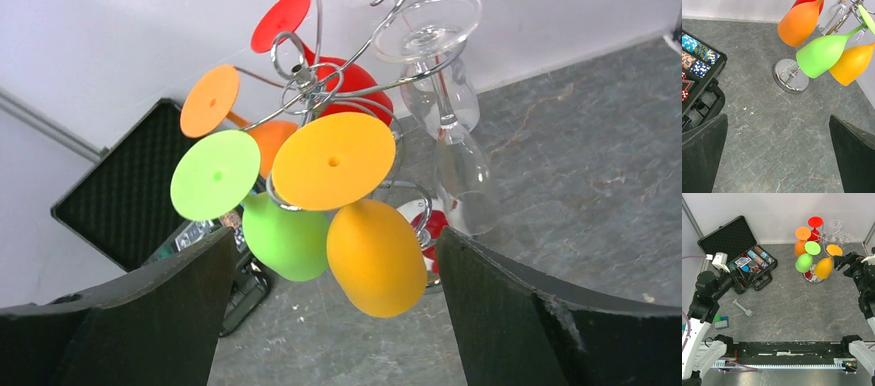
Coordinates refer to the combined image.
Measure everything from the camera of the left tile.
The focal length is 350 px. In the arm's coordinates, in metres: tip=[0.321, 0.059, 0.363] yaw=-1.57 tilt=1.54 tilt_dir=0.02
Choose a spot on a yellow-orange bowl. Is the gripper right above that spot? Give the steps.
Yellow-orange bowl: at (377, 257)
Going straight down, the gripper lands at: (483, 372)
Error right in the picture ≈ -0.022 m
Error up in the picture ≈ 0.038 m
Picture right, in the arm's axes = (cos(yaw), sin(yaw)) = (cos(-1.57), sin(-1.57)) = (0.001, -1.000)
Picture up, in the arm's axes = (-sin(yaw), cos(yaw)) = (1.000, 0.001)
Move = error right · picture right + error up · picture up = -0.022 · (0.001, -1.000) + 0.038 · (1.000, 0.001) = (0.038, 0.022) m
New position = tip + move = (0.321, 0.059) + (0.038, 0.022) = (0.359, 0.081) m
Distance to move = √(0.038² + 0.022²) = 0.044 m
Lined up (within 0.02 m)? 0.044 ≥ 0.02, so no
